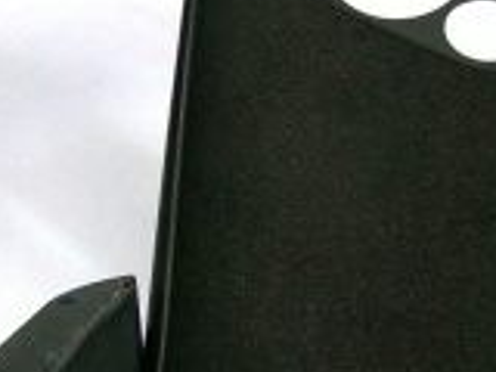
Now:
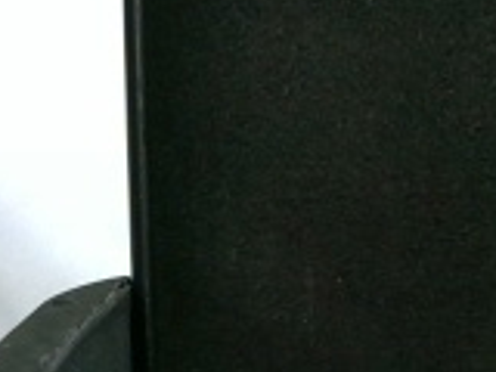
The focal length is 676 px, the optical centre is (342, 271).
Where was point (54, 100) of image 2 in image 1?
out of view
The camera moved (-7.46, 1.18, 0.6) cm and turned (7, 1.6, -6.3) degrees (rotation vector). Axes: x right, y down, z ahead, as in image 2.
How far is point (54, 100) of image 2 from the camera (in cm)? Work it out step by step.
In image 1: out of view, so can't triangulate
Depth ≈ 27.5 cm
